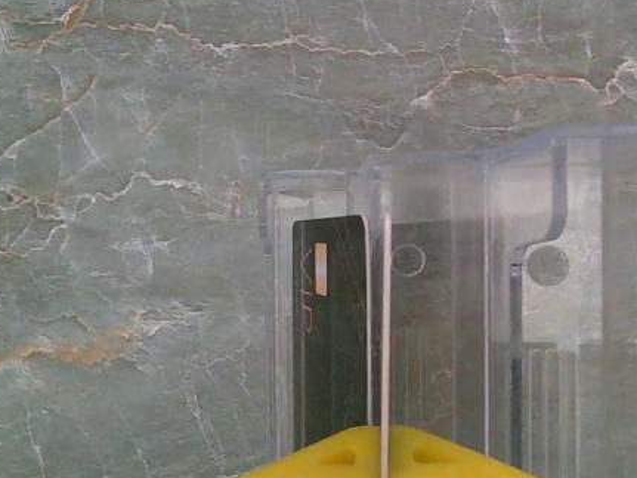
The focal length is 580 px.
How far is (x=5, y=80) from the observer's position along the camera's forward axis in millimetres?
162

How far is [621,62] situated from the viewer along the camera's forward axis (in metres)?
0.137

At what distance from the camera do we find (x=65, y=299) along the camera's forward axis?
161 mm

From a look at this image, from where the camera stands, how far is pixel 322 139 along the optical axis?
0.490 ft

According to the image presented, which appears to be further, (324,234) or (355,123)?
(355,123)

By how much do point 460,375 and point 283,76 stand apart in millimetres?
90

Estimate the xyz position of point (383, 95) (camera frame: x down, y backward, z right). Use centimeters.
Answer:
(-3.7, -14.7, 1.7)

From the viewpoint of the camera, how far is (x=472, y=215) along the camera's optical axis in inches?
5.66

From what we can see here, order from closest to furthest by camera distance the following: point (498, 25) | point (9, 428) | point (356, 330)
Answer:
point (356, 330) → point (498, 25) → point (9, 428)

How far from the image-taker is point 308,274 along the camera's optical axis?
13.0 centimetres

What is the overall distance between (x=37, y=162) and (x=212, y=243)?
0.170ft

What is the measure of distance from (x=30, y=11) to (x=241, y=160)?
69 mm

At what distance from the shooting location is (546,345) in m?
0.142

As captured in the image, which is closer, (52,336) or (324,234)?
(324,234)

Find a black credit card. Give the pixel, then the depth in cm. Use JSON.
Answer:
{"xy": [328, 330], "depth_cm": 12.5}

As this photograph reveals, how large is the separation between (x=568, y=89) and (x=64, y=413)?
0.513ft

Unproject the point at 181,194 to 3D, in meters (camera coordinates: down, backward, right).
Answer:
(-0.012, -0.155, -0.035)

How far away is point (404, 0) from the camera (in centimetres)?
14.5
